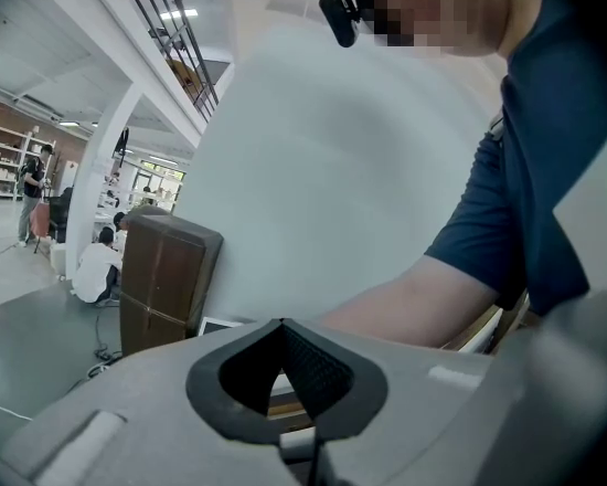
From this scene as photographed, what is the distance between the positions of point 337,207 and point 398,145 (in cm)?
31.8

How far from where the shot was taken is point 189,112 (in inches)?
71.01

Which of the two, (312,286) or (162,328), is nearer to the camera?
(162,328)

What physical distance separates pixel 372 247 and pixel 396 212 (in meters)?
0.14

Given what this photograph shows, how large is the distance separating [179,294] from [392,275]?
0.55 m

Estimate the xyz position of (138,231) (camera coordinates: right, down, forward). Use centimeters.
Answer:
(-25.2, -1.7, 18.6)

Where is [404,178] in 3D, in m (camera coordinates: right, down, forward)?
(0.324, -0.202, 0.475)

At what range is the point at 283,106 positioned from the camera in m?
0.36

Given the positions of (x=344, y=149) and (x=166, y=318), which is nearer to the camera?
(x=166, y=318)

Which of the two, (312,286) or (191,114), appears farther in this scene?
(191,114)

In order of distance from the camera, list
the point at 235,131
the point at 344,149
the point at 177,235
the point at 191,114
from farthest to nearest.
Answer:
the point at 191,114 > the point at 344,149 > the point at 235,131 > the point at 177,235

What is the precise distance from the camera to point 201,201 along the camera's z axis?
13.43 inches

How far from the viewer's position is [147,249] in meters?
0.20

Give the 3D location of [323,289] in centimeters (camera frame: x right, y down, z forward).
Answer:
(5.6, 12.6, 44.1)

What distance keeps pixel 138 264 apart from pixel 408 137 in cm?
79.5

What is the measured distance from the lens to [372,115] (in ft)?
1.40

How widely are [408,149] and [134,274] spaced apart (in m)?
0.78

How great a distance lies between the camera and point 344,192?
425 mm

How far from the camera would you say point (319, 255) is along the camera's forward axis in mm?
427

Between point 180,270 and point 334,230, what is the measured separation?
0.35 m

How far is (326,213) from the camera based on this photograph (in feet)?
1.37

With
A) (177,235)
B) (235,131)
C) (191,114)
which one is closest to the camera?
(177,235)

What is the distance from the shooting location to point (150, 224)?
0.632 feet
